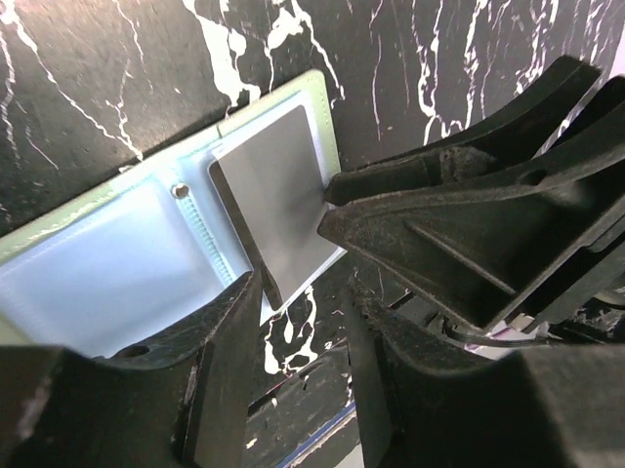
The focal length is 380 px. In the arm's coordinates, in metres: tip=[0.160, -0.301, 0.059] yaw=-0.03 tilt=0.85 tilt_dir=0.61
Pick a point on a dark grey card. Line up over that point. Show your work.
Dark grey card: at (268, 182)
Spot straight below the gripper: (247, 254)
Gap right in the image ≈ 0.012 m
Gap up in the image ≈ 0.031 m
Image right, in the arm's axes = (cos(yaw), sin(yaw)) = (cos(-0.03), sin(-0.03)) = (1.000, -0.030)
Image up, in the arm's axes = (-sin(yaw), cos(yaw)) = (0.030, 1.000)
Move = gap right * image right + gap up * image up = 0.012 * (1.000, -0.030) + 0.031 * (0.030, 1.000) = (0.013, 0.031) m
Goal = tip + move = (0.160, -0.301) + (0.013, 0.031) = (0.173, -0.270) m
Distance to move = sqrt(0.013^2 + 0.031^2) = 0.034 m
Lined up already (within 0.02 m)? 0.034 >= 0.02, so no
